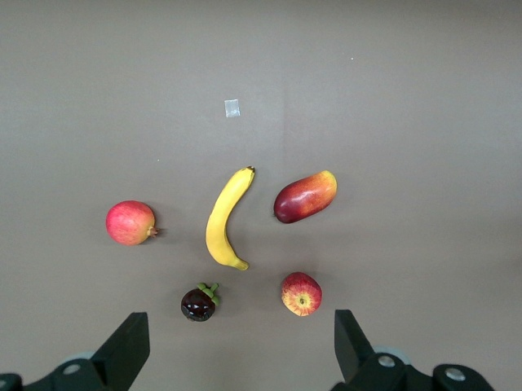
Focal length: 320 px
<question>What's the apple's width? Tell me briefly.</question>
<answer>Around 8 centimeters across.</answer>
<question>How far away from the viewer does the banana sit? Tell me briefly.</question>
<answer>About 55 centimeters from the camera.</answer>
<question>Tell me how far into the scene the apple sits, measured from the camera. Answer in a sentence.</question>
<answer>I'd say 54 centimeters.</answer>
